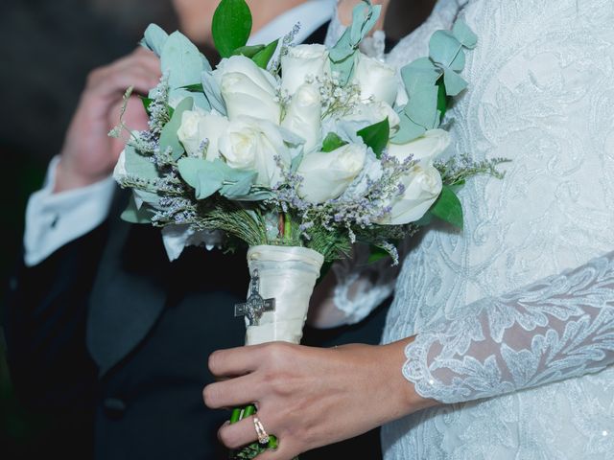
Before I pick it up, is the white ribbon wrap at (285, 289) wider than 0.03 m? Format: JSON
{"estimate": true}
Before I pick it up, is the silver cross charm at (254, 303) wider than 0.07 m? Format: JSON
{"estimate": false}
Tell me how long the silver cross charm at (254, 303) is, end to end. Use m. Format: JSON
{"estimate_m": 0.042}
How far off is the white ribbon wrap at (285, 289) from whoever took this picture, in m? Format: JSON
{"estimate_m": 0.926}
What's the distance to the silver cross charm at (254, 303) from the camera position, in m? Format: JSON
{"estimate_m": 0.932}
